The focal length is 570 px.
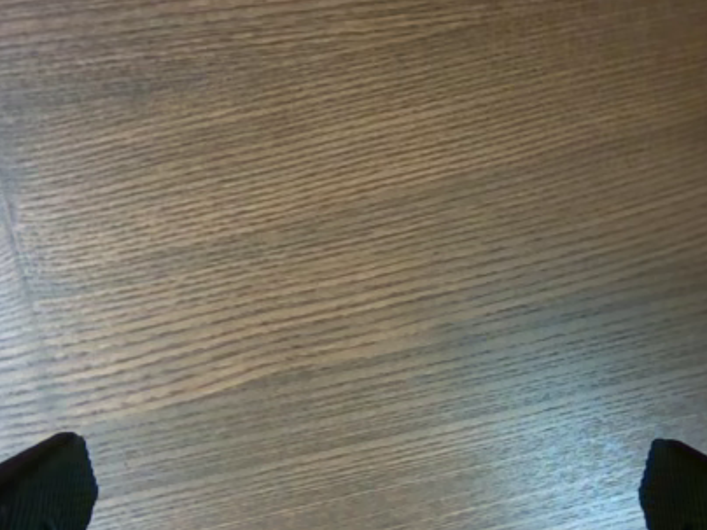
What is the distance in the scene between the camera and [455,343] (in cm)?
20.5

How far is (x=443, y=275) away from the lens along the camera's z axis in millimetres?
202

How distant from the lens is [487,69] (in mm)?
196

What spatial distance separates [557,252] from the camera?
0.206 metres

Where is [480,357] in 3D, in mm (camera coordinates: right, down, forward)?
(47, 34, 207)

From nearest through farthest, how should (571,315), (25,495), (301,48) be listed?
1. (25,495)
2. (301,48)
3. (571,315)

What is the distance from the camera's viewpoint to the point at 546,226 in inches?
8.05

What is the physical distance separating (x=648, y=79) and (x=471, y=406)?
13.7 centimetres

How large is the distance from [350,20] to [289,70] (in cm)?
2.7

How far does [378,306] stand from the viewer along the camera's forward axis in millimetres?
201

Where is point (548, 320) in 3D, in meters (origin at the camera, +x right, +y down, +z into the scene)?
(0.072, 0.021, 0.208)

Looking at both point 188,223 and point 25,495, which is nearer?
point 25,495

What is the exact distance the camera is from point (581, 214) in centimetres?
20.5

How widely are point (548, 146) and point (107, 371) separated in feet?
0.565

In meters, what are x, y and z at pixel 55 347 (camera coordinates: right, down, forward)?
(-0.099, 0.027, 0.191)

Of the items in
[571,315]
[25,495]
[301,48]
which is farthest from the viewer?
[571,315]

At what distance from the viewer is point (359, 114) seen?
19.3 cm

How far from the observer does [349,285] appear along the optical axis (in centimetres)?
19.9

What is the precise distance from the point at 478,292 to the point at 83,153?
142 millimetres

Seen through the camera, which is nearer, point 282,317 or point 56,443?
point 56,443

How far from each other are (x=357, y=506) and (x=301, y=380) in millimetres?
52

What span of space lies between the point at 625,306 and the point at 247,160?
0.149 meters

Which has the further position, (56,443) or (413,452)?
(413,452)
